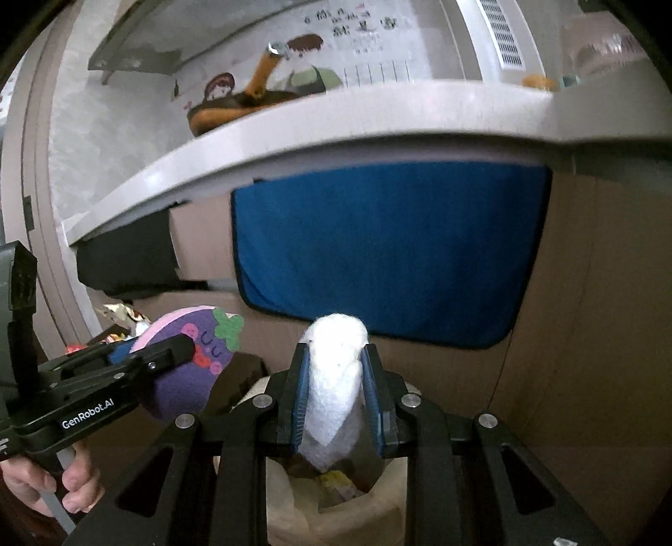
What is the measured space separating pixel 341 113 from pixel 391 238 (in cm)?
13.8

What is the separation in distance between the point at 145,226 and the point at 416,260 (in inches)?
18.02

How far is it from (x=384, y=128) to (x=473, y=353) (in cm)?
28.0

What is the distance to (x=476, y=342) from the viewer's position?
0.908 feet

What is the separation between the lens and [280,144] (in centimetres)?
23.7

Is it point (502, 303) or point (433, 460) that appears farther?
point (502, 303)

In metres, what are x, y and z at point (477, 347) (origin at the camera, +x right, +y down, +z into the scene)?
(0.178, 0.077, 0.279)

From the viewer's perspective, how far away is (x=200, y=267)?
37.7 centimetres

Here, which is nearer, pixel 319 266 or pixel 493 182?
pixel 493 182

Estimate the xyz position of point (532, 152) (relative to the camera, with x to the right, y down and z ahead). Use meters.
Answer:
(0.205, -0.137, 0.181)

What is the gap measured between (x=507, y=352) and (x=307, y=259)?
28.3cm

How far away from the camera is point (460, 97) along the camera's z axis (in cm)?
16.5

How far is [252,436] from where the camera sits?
6.1cm

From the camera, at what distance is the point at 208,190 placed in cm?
33.4

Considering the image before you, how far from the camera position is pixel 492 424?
6.1 centimetres

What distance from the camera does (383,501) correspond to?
0.155 meters

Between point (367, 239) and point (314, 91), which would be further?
point (314, 91)
